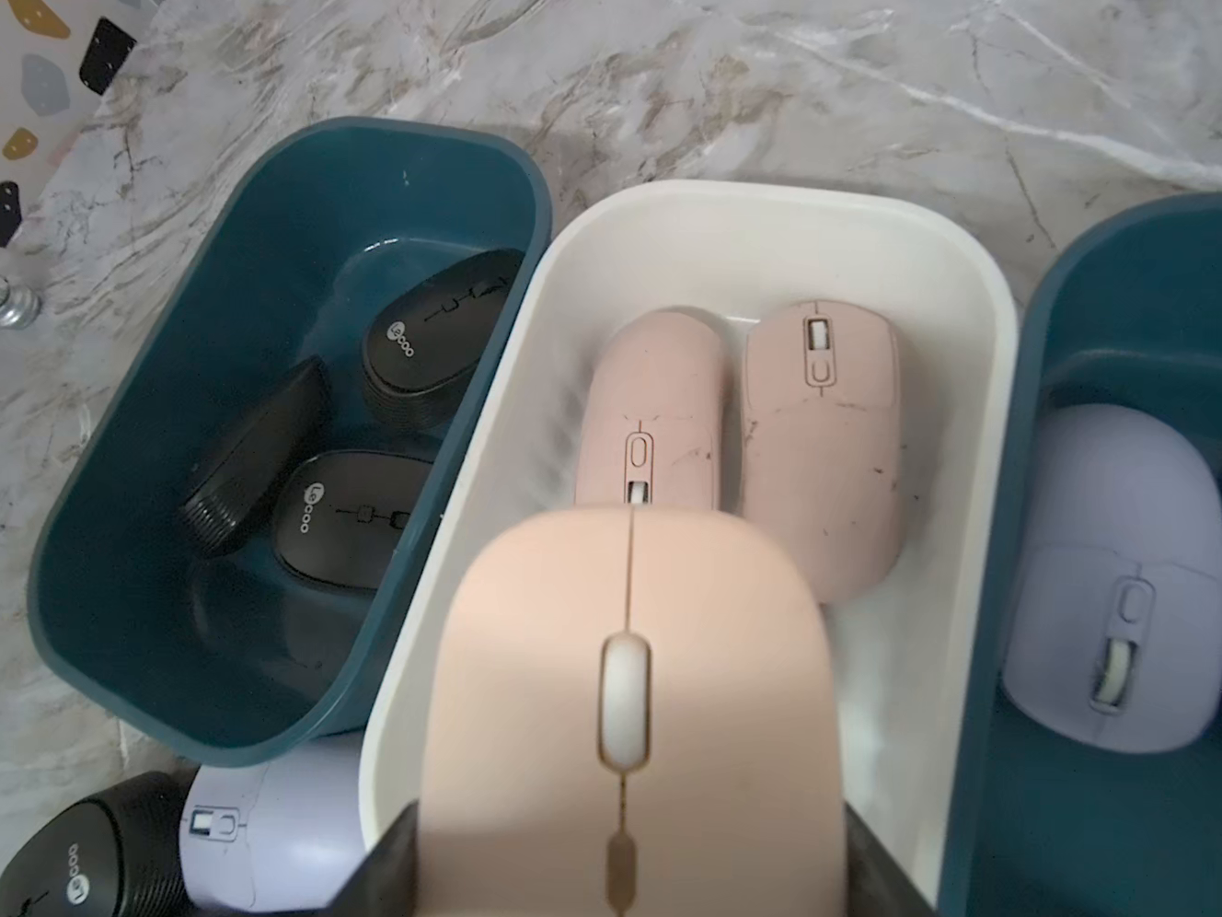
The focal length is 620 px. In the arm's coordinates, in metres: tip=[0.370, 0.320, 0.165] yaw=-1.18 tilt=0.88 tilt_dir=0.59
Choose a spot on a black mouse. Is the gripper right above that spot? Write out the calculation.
Black mouse: pixel (344, 504)
Spot straight below the gripper: (631, 838)
Offset right in the picture ≈ -0.148 m
Offset up in the picture ≈ 0.101 m
Picture right, in the arm's axes = (cos(yaw), sin(yaw)) = (cos(-1.18), sin(-1.18)) = (0.381, -0.925)
Picture up, in the arm's axes = (-sin(yaw), cos(yaw)) = (0.925, 0.381)
Move = offset right × picture right + offset up × picture up = -0.148 × (0.381, -0.925) + 0.101 × (0.925, 0.381) = (0.037, 0.175) m
Target = tip + move = (0.370, 0.320) + (0.037, 0.175) = (0.407, 0.495) m
Length of the move = √(0.037² + 0.175²) = 0.179 m
Lined up (within 0.02 m)? 0.179 ≥ 0.02, so no
